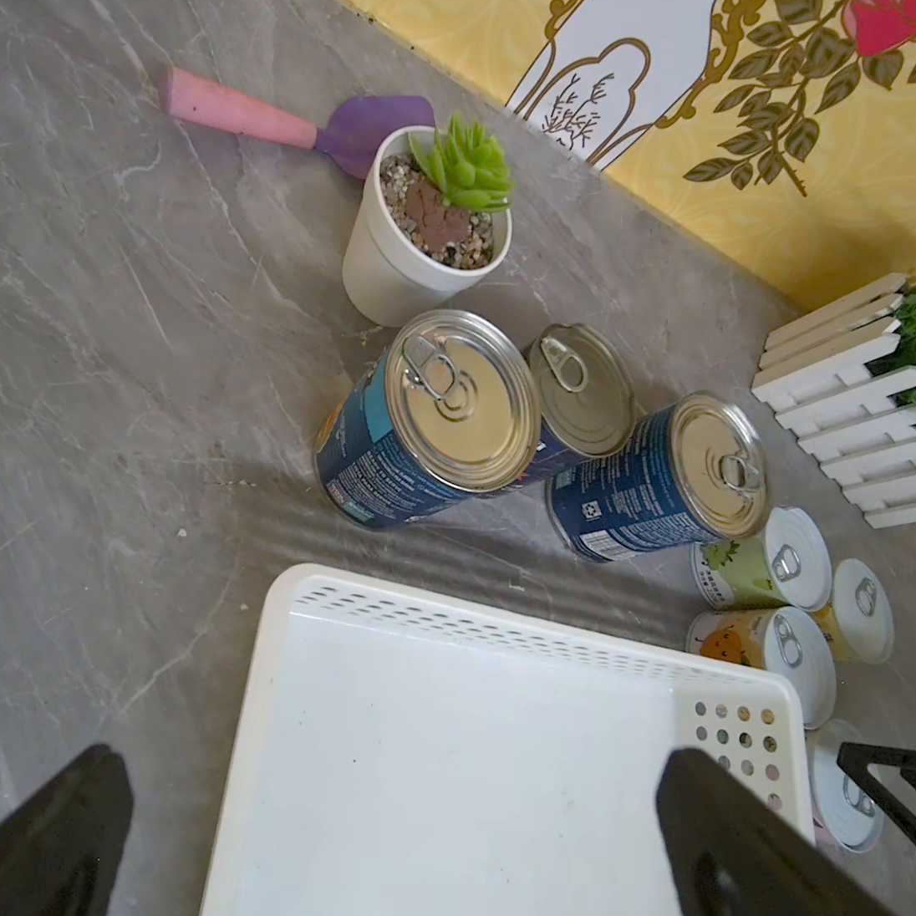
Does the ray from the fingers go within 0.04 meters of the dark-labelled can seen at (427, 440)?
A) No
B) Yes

B)

